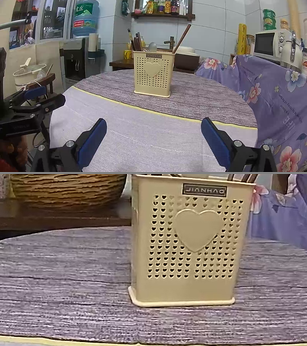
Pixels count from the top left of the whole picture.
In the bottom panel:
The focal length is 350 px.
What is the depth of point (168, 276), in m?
0.412
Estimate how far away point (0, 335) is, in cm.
33.0
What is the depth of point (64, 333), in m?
0.345
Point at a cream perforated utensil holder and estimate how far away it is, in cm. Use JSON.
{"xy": [191, 240], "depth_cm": 39.8}
